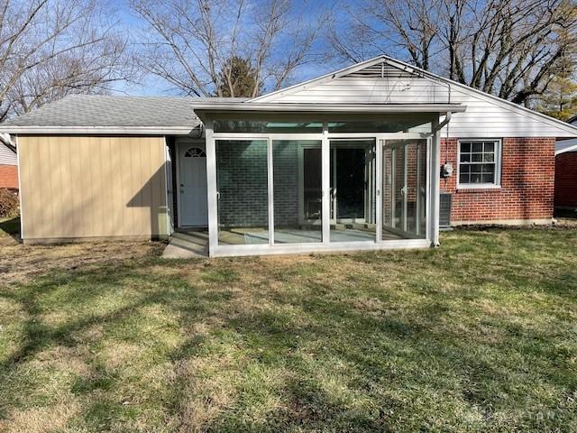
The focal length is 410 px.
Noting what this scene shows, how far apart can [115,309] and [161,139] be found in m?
5.35

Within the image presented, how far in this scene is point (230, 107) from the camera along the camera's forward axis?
6555 mm

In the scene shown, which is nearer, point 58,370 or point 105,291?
point 58,370

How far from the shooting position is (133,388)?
2.84m

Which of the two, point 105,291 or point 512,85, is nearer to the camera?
point 105,291

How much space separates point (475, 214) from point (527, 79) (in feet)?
45.9

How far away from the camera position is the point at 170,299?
4.81 meters

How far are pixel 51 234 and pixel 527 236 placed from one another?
1020cm

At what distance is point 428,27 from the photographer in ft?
66.2

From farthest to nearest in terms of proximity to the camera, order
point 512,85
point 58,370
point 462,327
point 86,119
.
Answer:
point 512,85
point 86,119
point 462,327
point 58,370

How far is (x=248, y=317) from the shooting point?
13.7 ft

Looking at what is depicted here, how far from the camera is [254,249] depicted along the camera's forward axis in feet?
24.0

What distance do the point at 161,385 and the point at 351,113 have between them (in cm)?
554

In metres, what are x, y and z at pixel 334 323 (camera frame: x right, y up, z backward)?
(0.45, -1.04, -4.02)

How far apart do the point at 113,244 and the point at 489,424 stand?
7950 millimetres

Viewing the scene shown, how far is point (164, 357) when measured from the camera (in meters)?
3.31

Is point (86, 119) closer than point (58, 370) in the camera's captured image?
No

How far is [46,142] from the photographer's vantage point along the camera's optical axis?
28.3 ft

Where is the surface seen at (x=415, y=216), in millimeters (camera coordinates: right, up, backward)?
(2415, -9, -7859)

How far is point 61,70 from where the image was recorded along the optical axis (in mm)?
21531

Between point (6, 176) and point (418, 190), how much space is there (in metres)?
23.2

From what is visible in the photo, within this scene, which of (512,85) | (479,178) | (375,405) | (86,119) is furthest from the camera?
(512,85)

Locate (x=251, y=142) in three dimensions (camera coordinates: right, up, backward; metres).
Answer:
(-0.63, 1.28, -7.16)
